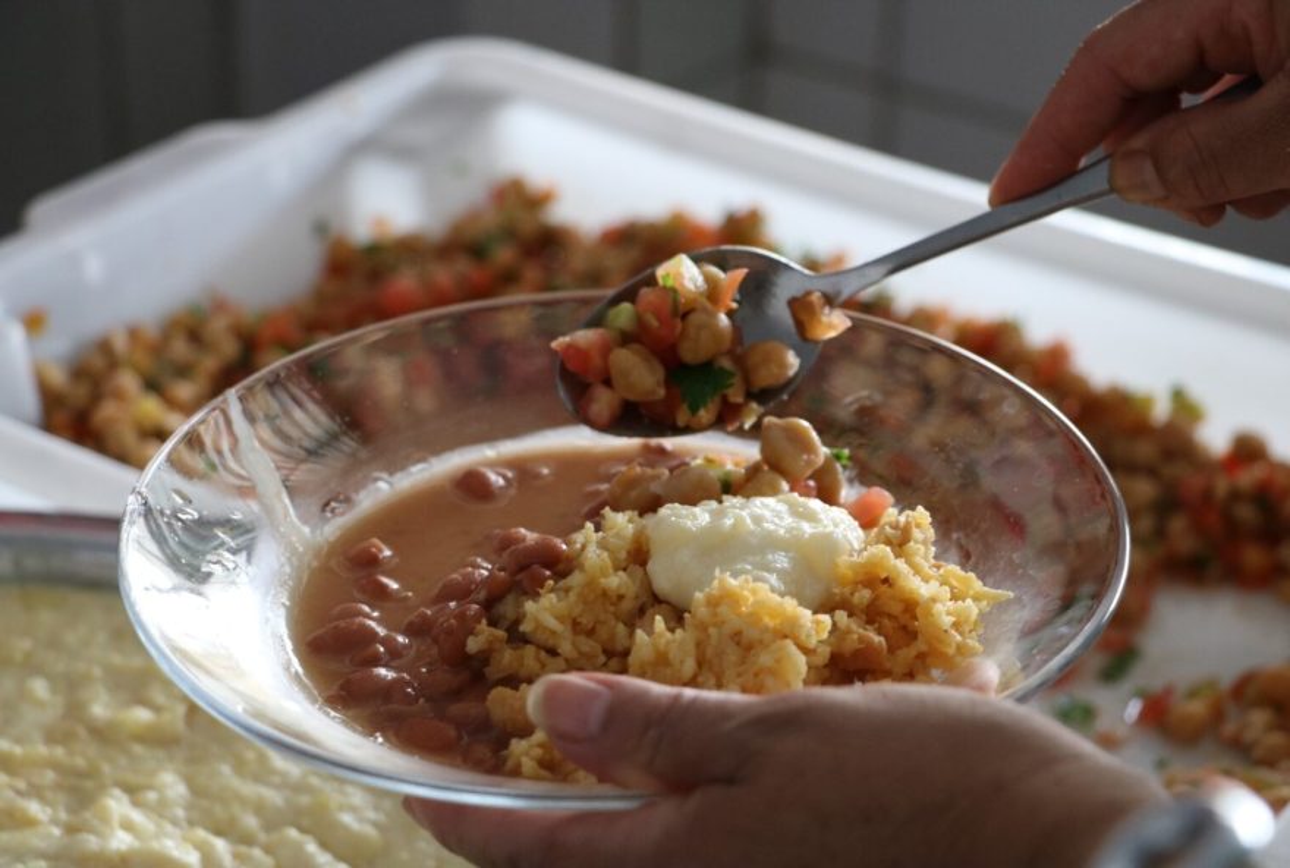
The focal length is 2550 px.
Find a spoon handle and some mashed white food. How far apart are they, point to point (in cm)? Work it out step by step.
Spoon handle: at (1001, 216), depth ≈ 59.6 cm
Mashed white food: at (751, 544), depth ≈ 50.9 cm
Offset across the image ≈ 9.6 cm
Depth offset = 59.6 − 50.9 = 8.7 cm
Total distance = √(offset across the image² + depth offset²) = √(9.6² + 8.7²) = 13.0 cm
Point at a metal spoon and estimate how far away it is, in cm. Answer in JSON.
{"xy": [849, 280], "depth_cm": 59.1}
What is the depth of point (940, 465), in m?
0.556
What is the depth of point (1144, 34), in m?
0.617
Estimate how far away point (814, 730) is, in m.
0.453
